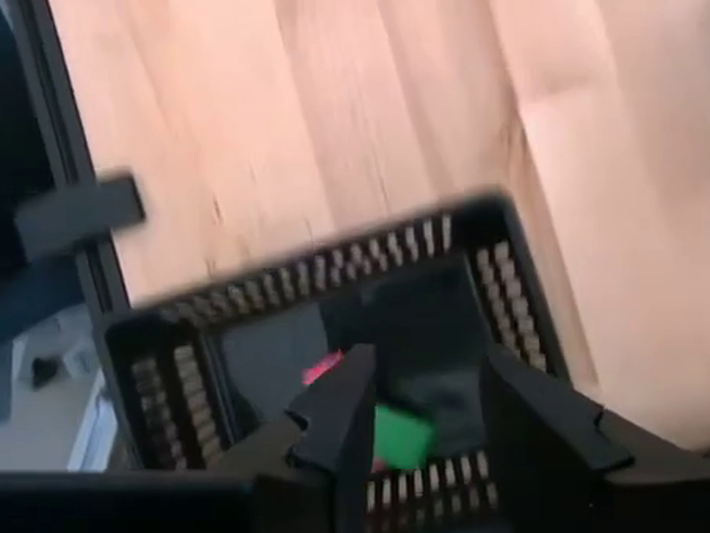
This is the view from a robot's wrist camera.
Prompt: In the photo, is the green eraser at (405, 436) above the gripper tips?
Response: no

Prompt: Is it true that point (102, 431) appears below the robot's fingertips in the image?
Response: yes

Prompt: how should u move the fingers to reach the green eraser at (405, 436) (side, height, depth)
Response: left: 0.2 cm, down: 7.8 cm and forward: 7.7 cm

